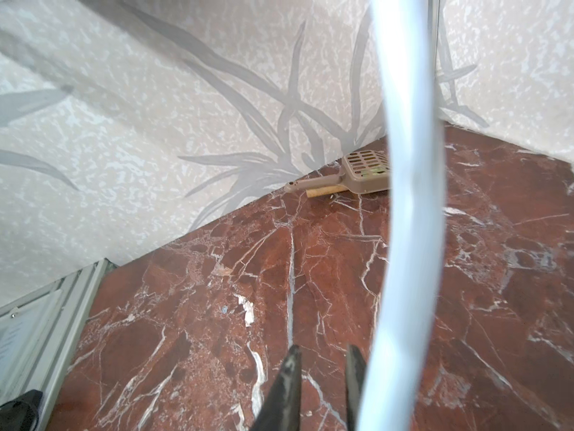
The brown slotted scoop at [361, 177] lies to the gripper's right.
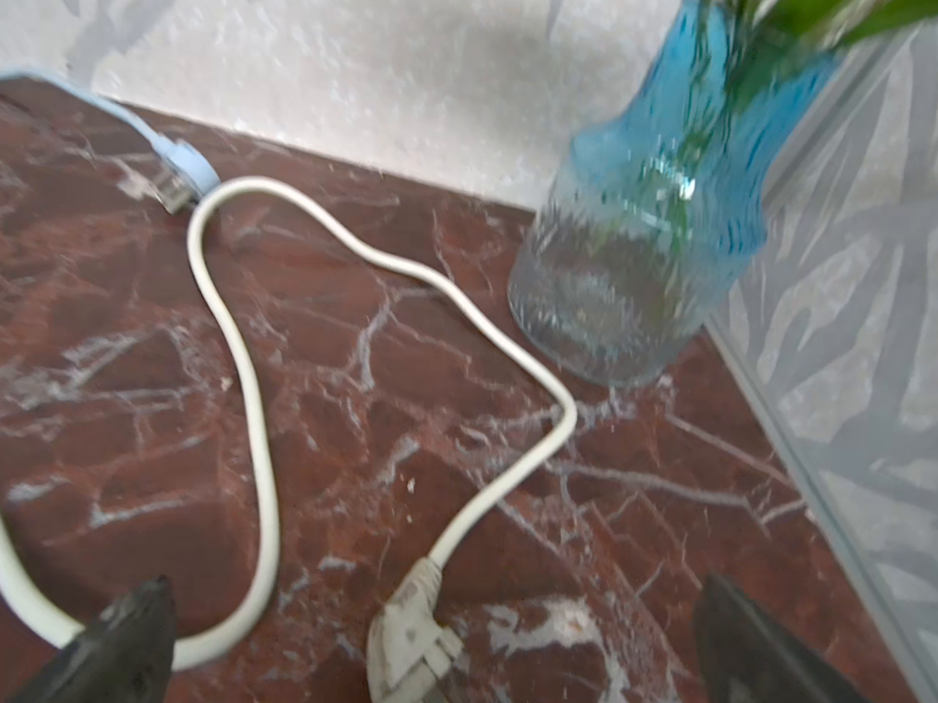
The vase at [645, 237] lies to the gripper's right.
